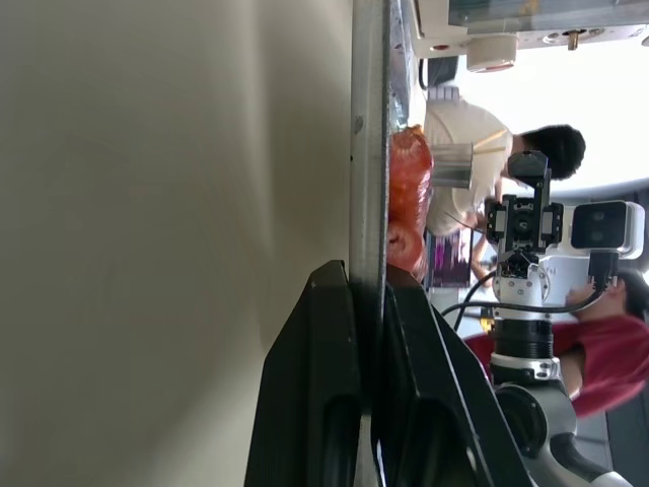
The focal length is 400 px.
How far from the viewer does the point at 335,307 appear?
0.070 m

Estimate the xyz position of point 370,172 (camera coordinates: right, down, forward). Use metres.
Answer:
(0.008, -0.012, 0.069)

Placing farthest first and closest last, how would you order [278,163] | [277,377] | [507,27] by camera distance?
[507,27], [278,163], [277,377]

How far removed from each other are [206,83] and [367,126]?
0.056 m

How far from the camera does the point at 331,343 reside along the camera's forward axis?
0.207ft

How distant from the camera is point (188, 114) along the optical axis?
9.8cm

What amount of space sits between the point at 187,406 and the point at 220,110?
3.12 inches

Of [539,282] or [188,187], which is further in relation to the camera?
[539,282]

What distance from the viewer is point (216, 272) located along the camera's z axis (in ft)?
0.360

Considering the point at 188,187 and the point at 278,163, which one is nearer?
the point at 188,187

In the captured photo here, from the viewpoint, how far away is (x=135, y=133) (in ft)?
0.275

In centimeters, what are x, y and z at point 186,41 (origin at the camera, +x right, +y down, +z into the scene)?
(-3.3, -4.9, 9.5)

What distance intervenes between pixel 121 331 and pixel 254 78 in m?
0.083

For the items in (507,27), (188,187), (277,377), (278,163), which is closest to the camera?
(277,377)

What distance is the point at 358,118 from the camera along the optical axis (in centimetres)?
7.0

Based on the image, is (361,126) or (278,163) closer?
(361,126)

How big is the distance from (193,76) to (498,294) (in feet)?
1.294

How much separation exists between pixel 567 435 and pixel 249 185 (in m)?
0.391

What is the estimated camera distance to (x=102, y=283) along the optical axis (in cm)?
8.0

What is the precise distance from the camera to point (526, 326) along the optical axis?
16.26 inches

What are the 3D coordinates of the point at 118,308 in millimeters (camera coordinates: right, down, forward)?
(-43, 13, 83)

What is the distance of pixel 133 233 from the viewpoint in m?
0.085

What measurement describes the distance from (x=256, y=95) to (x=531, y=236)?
0.320 meters
